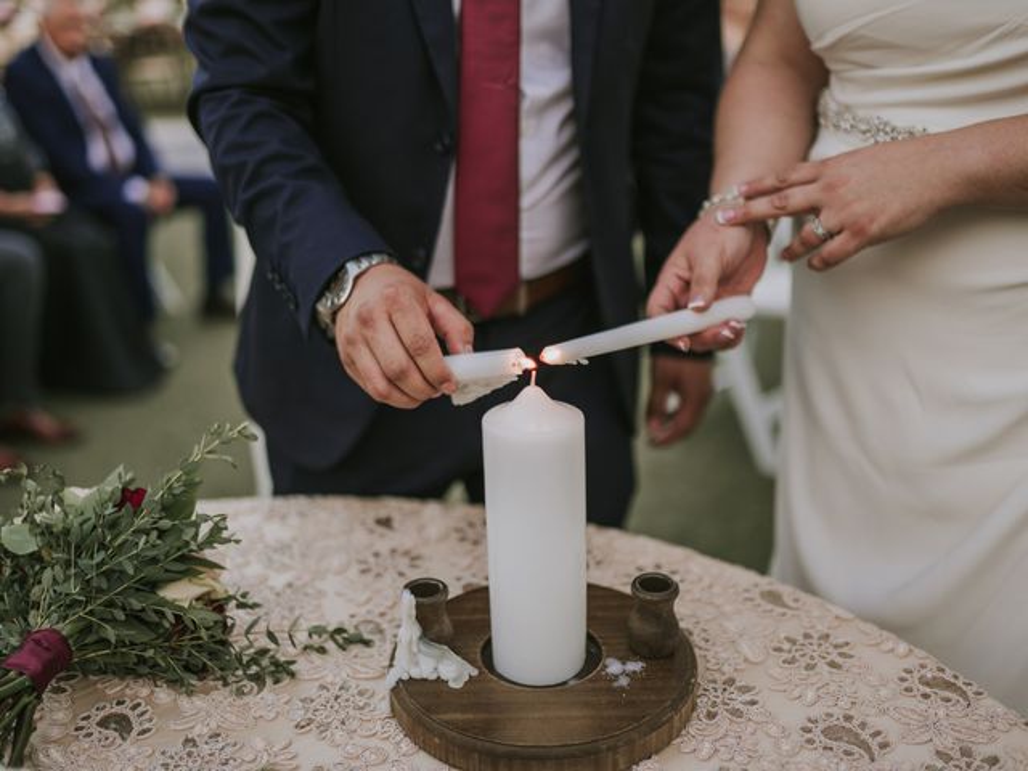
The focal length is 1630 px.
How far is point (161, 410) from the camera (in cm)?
345.5
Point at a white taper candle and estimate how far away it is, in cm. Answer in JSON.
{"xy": [649, 331], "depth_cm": 117.3}
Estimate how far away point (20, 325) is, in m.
3.303
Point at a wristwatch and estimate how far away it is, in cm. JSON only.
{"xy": [344, 288], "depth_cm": 125.5}
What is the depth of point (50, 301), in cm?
361.5
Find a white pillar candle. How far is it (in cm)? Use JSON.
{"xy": [537, 537], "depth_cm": 107.8}
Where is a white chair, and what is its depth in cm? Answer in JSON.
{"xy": [744, 367], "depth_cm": 286.4}
